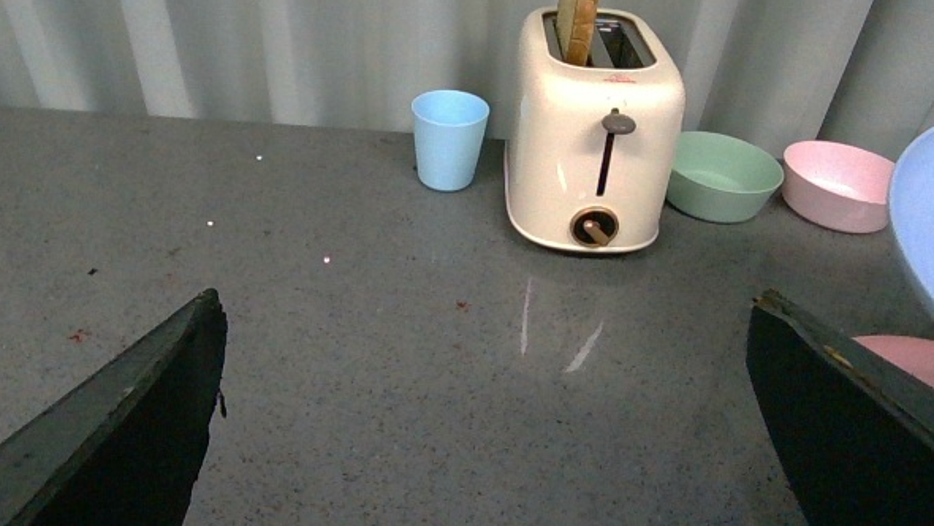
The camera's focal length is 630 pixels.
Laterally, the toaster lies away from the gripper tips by 4.8 in to the right.
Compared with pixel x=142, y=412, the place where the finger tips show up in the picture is higher.
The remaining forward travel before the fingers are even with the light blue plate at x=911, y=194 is 7.8 in.
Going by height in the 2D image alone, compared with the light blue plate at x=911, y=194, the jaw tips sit lower.
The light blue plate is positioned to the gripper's right.
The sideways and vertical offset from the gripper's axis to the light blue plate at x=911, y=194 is 9.5 in to the right and 3.8 in down.
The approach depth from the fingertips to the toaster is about 14.5 in.
